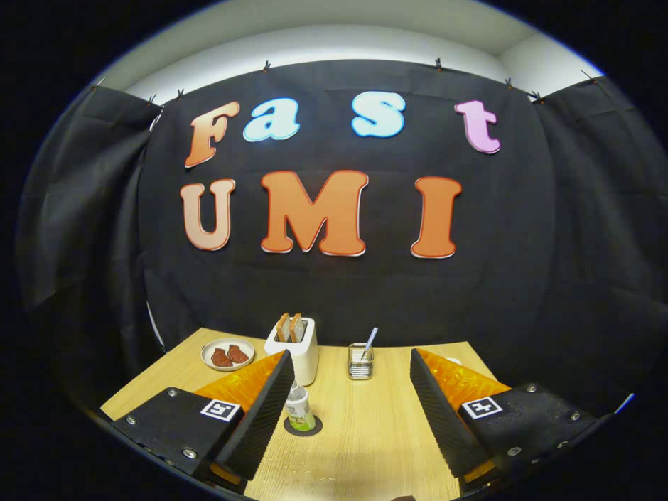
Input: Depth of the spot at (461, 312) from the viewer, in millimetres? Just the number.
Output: 708
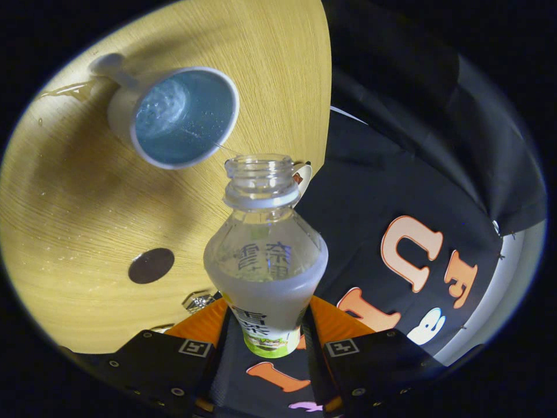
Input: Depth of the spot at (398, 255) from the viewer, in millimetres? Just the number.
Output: 612
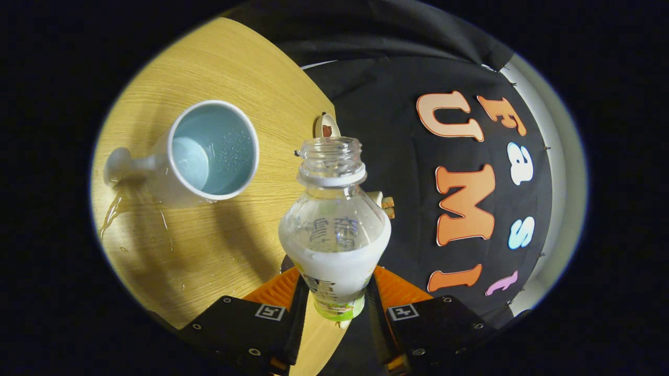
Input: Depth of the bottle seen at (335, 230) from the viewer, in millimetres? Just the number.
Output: 78
